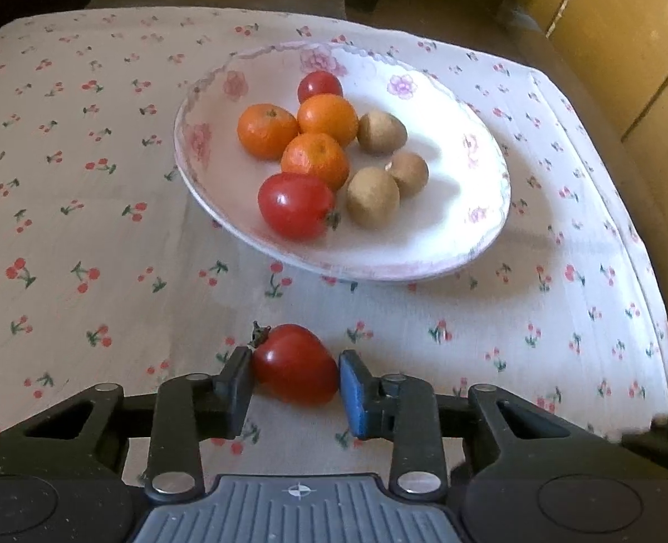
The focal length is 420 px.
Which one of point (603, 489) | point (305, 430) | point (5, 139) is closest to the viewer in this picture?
point (603, 489)

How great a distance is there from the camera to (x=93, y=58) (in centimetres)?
25.0

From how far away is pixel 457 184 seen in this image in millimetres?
236

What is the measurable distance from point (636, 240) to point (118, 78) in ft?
1.382

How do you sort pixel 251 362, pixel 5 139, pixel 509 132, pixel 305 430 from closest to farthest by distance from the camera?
1. pixel 251 362
2. pixel 305 430
3. pixel 5 139
4. pixel 509 132

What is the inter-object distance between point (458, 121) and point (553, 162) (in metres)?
0.110

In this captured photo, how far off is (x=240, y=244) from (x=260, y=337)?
0.049 meters

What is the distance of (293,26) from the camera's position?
0.309 m

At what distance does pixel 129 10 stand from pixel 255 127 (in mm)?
233

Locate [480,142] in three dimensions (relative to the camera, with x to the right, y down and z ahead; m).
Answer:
(0.091, -0.078, 0.237)

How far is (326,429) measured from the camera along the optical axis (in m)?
0.165

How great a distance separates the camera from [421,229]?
21.7cm

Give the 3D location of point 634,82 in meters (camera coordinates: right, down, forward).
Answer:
(0.623, -0.374, 0.617)

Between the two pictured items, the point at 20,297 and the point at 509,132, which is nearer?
the point at 20,297

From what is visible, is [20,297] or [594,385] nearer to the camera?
[20,297]

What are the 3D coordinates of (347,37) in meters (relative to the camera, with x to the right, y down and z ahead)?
(0.015, -0.199, 0.316)

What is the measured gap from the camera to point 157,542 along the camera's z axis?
0.046 metres

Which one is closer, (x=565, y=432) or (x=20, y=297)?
(x=565, y=432)

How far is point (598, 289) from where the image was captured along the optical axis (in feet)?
0.784

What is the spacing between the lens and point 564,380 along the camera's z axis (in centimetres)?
20.1

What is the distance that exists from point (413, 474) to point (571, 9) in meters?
1.144

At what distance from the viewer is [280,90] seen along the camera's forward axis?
245 millimetres

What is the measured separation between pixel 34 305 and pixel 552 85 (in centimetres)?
47.4
